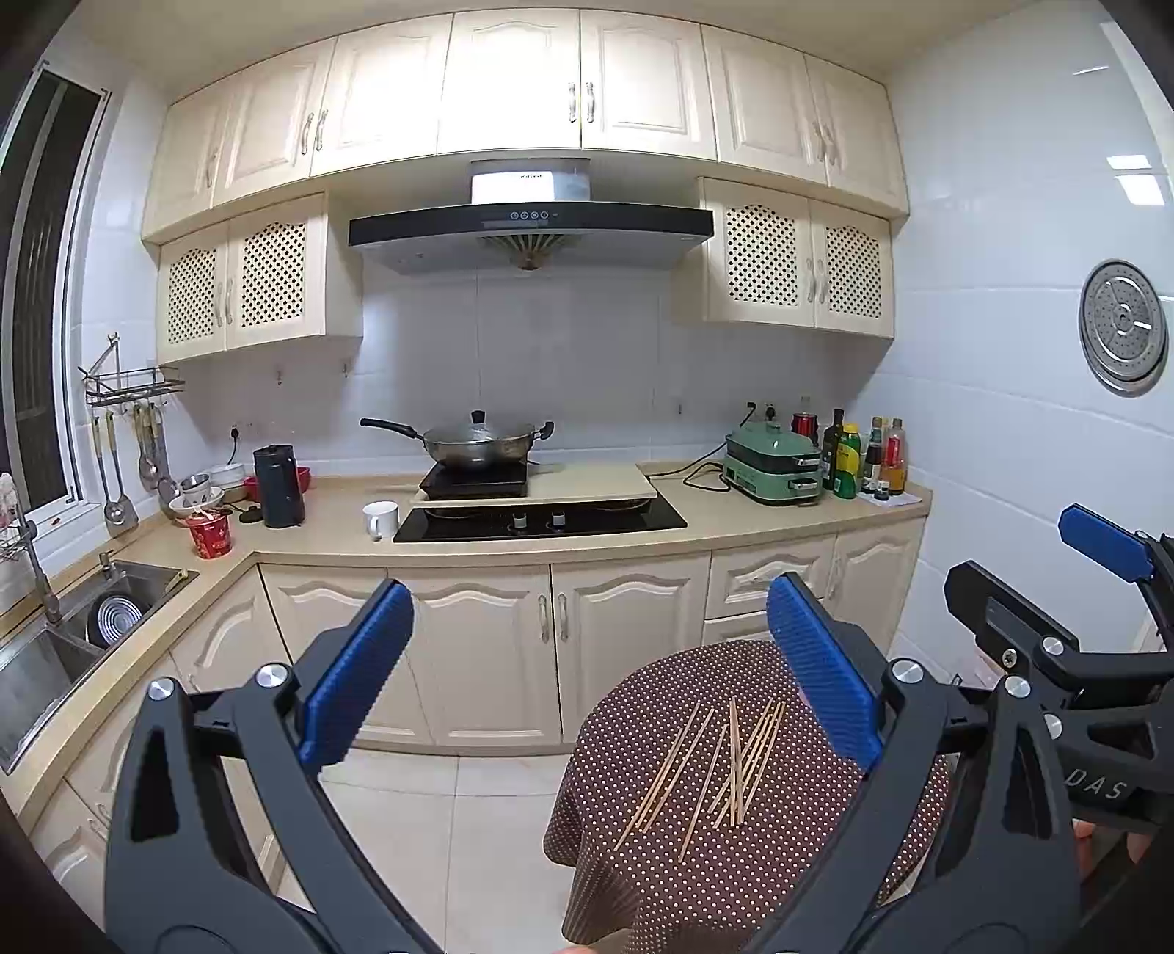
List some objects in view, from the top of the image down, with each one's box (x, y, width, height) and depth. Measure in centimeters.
- black range hood: [349, 201, 365, 73]; 108.1 cm
- silver wok with lid: [360, 410, 195, 60]; 115.5 cm
- green electric cooker: [722, 420, 101, 86]; 124.1 cm
- green bottle: [834, 423, 27, 76]; 124.7 cm
- black induction cooker: [420, 461, 108, 39]; 115.9 cm
- black gas stove: [393, 494, 294, 48]; 111.1 cm
- white mug: [363, 500, 36, 42]; 105.2 cm
- red cup: [185, 514, 47, 45]; 83.9 cm

